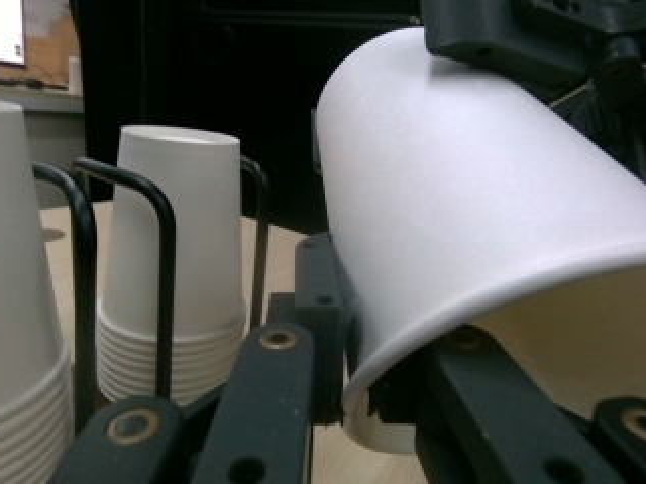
Is the spot at (602, 368) further away from the camera than the spot at (580, 448)?
A: Yes B: No
Answer: A
Q: distance between the spot at (580, 448) and the spot at (475, 87)?
A: 10 inches B: 5 inches C: 3 inches D: 19 inches
Answer: C
How far away does the spot at (101, 347) sit from the point where this was shot?
A: 8 inches B: 4 inches C: 15 inches
Answer: A
Which one is deeper in the image, the spot at (475, 87) or the spot at (632, 414)?
A: the spot at (632, 414) B: the spot at (475, 87)
Answer: B
Between the spot at (598, 49) and the spot at (602, 368), what's the distance? Round it.
Answer: 3 inches
